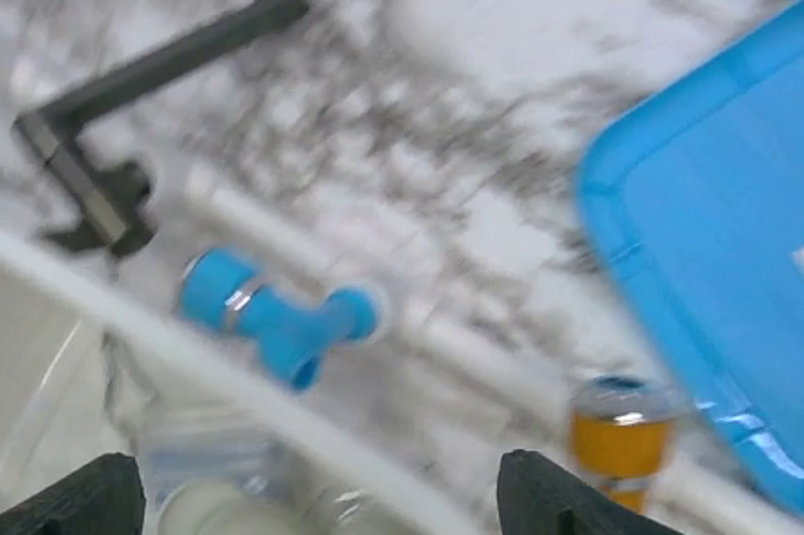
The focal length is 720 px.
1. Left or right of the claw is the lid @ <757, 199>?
right
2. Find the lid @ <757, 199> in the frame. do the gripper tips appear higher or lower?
lower
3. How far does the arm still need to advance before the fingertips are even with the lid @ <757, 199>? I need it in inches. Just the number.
9
